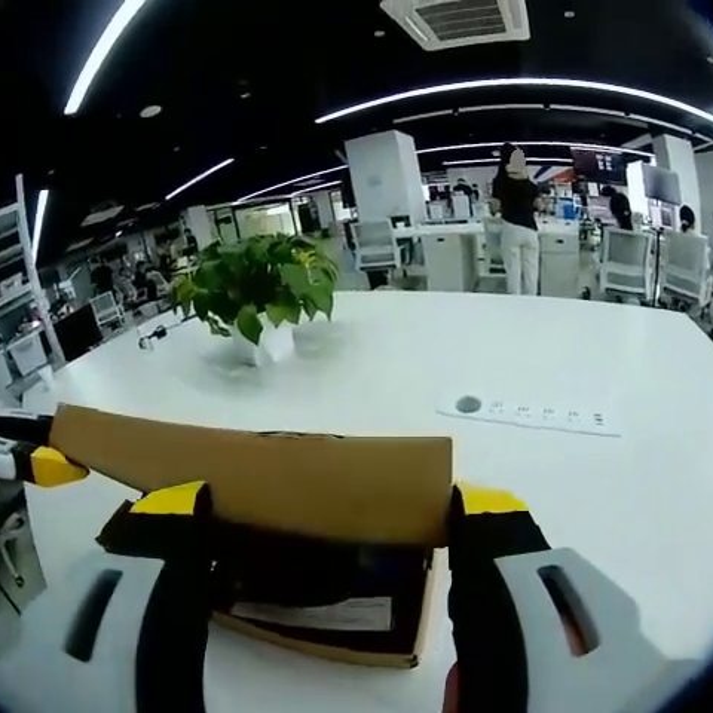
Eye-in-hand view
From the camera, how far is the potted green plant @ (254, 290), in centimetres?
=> Approximately 59.2 centimetres.
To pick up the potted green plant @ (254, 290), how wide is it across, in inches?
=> Approximately 11.1 inches.
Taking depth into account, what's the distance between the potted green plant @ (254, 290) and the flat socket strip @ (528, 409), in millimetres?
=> Approximately 523 millimetres.
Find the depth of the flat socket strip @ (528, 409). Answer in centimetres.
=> Approximately 38.7 centimetres.
